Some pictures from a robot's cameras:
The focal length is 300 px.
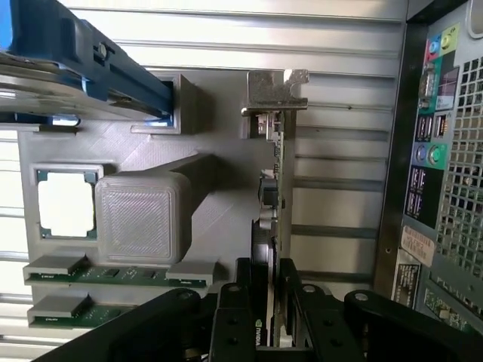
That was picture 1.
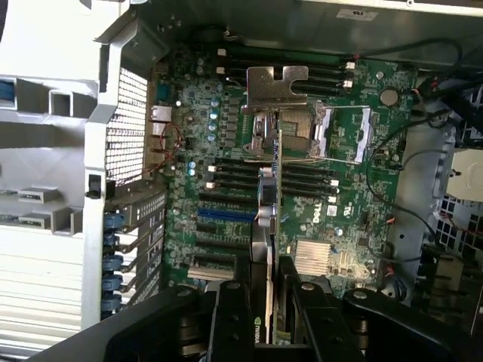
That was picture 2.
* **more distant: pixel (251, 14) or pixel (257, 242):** pixel (251, 14)
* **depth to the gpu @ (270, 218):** 5.7 inches
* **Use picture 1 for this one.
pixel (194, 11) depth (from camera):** 8.7 inches
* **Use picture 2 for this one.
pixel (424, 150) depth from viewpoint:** 14.2 inches
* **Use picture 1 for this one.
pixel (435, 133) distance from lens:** 7.3 inches
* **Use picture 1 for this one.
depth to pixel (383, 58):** 8.7 inches
